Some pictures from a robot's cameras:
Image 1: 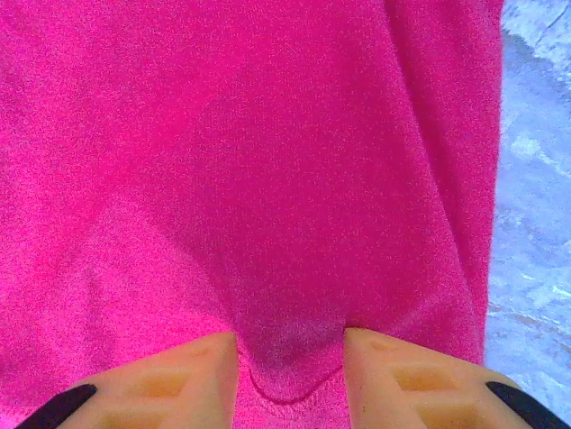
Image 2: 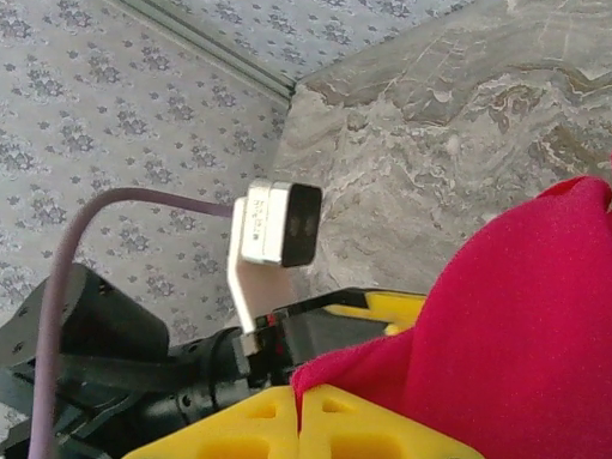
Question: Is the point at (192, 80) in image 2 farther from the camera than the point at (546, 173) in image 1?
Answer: yes

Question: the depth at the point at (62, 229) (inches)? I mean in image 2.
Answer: 26.4 inches

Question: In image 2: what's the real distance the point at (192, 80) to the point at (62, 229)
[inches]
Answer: 12.7 inches

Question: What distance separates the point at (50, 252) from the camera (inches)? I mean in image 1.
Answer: 4.1 inches

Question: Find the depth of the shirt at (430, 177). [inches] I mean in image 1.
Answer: 3.9 inches

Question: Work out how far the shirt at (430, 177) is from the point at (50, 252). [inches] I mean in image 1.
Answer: 4.5 inches

